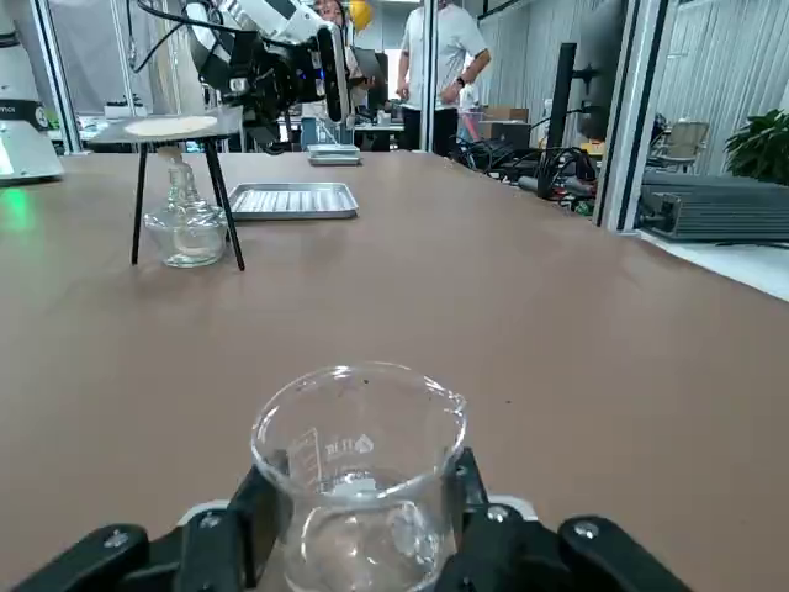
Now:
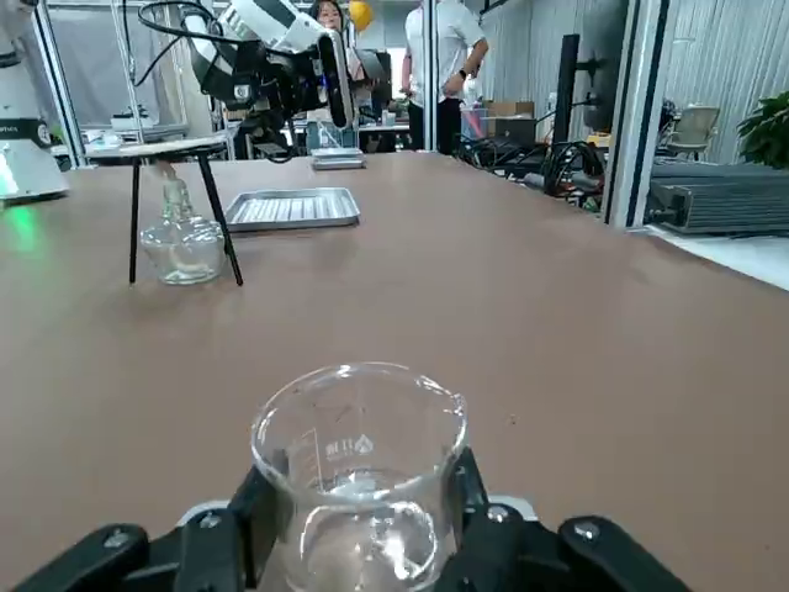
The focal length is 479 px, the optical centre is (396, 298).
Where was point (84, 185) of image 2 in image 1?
[78, 170]
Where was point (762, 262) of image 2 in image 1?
[747, 268]
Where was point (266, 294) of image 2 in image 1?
[268, 279]
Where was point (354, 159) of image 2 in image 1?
[351, 156]
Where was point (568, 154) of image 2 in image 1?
[562, 160]
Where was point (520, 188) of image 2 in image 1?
[514, 190]
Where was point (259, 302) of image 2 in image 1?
[261, 287]
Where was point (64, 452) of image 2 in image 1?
[76, 416]
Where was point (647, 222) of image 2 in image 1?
[637, 227]
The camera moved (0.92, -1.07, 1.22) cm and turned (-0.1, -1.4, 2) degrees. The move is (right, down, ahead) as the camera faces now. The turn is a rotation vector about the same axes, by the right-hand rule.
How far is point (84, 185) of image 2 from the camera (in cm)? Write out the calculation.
In image 1: (78, 170)
Lens distortion: small
Corrected for the turn = (78, 170) rotated by (0.1, 1.4, -2) degrees = (90, 182)
Disparity in x = 90 - 84 = 6 px, too small to triangulate
Depth: about 112.9 cm
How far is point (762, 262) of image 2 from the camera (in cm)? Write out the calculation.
In image 1: (747, 268)
Lens distortion: small
Corrected for the turn = (747, 268) rotated by (0.1, 1.4, -2) degrees = (764, 254)
Disparity in y = 254 - 262 = -8 px, too small to triangulate
Depth: about 52.0 cm
